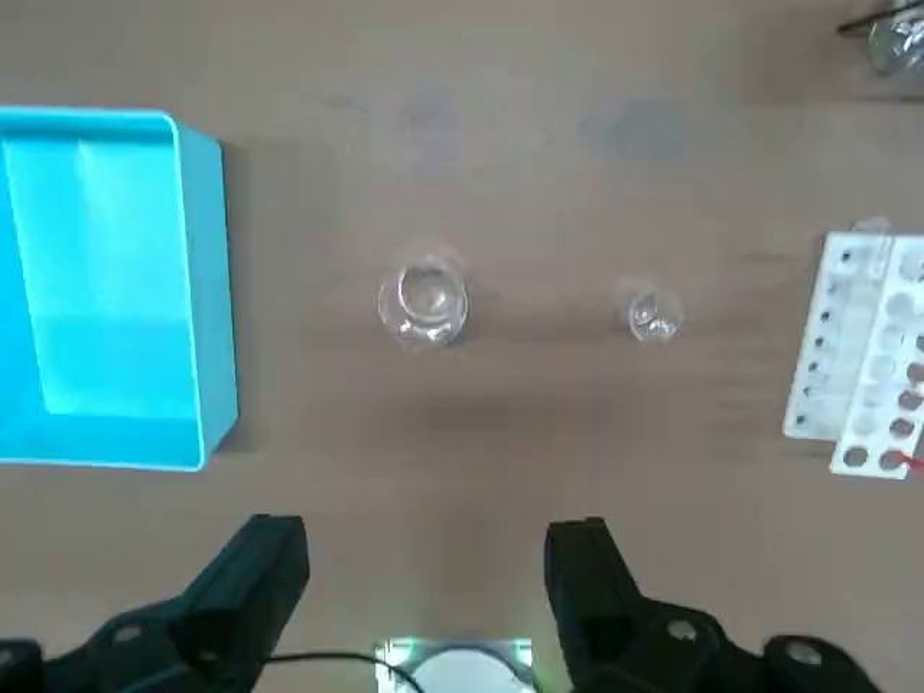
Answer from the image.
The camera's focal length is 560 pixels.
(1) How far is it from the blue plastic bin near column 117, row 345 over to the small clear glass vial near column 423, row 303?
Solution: 0.343 m
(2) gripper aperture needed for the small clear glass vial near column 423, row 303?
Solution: 0.097 m
